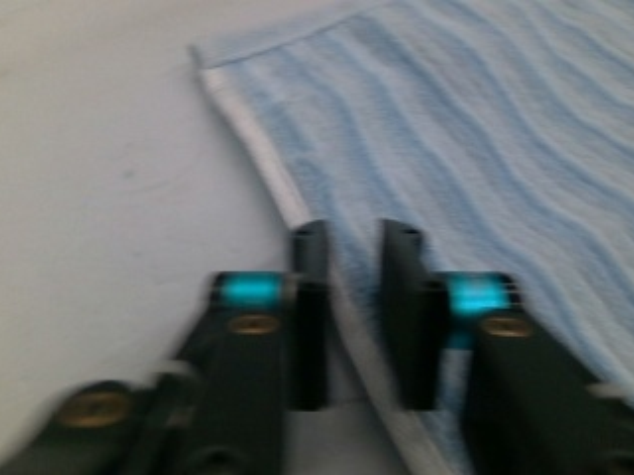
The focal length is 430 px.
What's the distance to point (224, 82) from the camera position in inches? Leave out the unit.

6.2

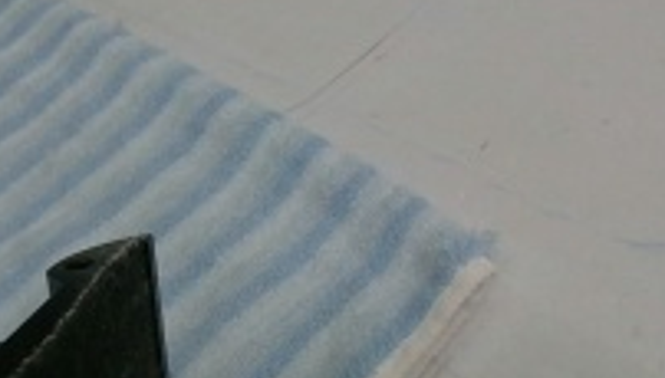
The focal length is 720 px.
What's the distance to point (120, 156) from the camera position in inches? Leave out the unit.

9.3

